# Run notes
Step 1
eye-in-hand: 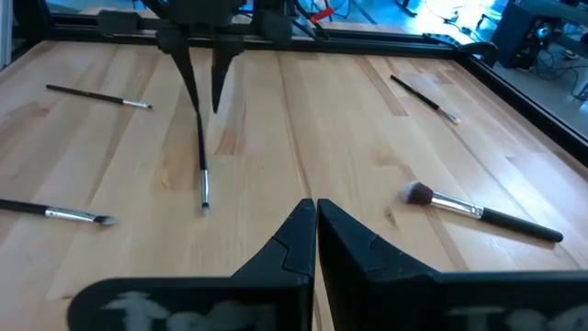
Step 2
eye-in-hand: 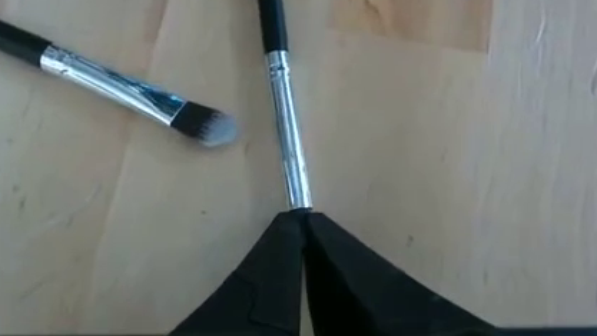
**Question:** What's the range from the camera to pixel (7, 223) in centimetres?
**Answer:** about 11.1 centimeters

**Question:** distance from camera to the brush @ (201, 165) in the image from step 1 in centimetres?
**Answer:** about 29.3 centimeters

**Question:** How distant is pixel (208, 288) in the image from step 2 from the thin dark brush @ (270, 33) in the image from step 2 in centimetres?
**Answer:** about 6.6 centimeters

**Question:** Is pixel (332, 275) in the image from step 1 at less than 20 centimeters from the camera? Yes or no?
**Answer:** yes

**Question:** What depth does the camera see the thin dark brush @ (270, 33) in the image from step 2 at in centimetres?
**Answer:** about 12.2 centimeters

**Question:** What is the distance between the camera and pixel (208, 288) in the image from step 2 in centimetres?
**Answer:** about 11.0 centimeters

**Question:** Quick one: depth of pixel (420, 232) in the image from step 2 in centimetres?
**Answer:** about 11.4 centimeters

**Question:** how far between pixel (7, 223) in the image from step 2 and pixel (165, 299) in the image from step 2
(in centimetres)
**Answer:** about 4.5 centimeters

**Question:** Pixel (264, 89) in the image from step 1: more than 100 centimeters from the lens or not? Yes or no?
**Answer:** no

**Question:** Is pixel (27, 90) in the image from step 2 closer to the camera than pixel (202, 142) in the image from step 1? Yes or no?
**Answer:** yes

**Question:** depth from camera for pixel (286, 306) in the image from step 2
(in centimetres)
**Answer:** about 6.5 centimeters

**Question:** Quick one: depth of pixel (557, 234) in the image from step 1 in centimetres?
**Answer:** about 26.7 centimeters

